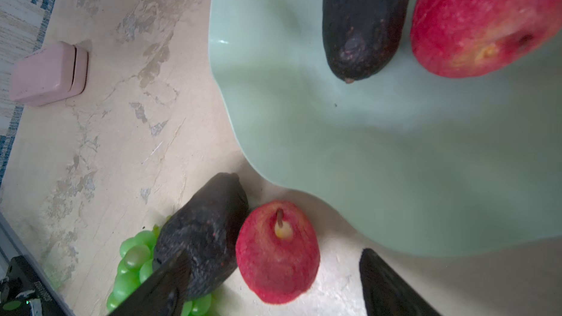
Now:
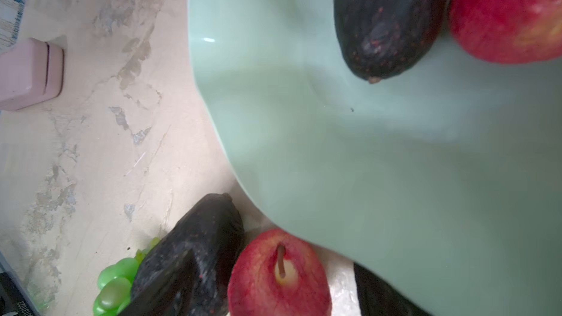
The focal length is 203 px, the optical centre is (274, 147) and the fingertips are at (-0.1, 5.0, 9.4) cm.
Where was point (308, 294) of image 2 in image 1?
[300, 244]
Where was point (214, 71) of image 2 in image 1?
[228, 64]
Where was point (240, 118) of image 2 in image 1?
[248, 103]
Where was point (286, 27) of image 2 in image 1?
[286, 36]
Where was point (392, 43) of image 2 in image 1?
[360, 53]
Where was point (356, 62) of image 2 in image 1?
[335, 66]
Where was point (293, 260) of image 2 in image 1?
[290, 221]
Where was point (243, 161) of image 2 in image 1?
[251, 136]
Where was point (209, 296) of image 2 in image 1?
[220, 251]
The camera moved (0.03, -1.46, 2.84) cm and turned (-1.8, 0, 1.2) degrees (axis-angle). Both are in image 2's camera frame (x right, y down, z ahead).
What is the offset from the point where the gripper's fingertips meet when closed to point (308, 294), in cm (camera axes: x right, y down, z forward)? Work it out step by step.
Same point in image 1: (300, 244)
Lens distortion: small
Corrected for the turn = (300, 244) rotated by (1.8, 0, -1.2) degrees = (302, 236)
Disparity in y = 236 - 294 = -58 px
Pixels from centre = 236 - 147 = 89 px
Depth = (focal length * move down - pixels from centre * move ahead) / disparity = (203 * (-1.46) - 89 * 2.84) / (-58) = (-296.38 - 252.76) / (-58) = -549.14 / (-58) = 9.5 cm
Right of the camera ≈ 1.6 cm
Down from the camera ≈ 6.4 cm
From the fingertips = (right, down, depth) - fingertips = (1.6, 6.4, 9.5) - (-0.1, 5.0, 9.4) = (1.7, 1.4, 0.1) cm
Between the fingers? maybe
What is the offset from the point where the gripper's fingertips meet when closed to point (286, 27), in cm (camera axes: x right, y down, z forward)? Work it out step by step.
Same point in image 1: (286, 36)
Lens distortion: small
Corrected for the turn = (286, 36) rotated by (1.8, 0, -1.2) degrees = (284, 27)
Disparity in x = 284 - 286 = -2 px, too small to triangulate
Depth by eye ≈ 12.9 cm
Right of the camera ≈ 0.7 cm
Down from the camera ≈ -7.2 cm
From the fingertips = (right, down, depth) - fingertips = (0.7, -7.2, 12.9) - (-0.1, 5.0, 9.4) = (0.8, -12.2, 3.5) cm
Between the fingers? no
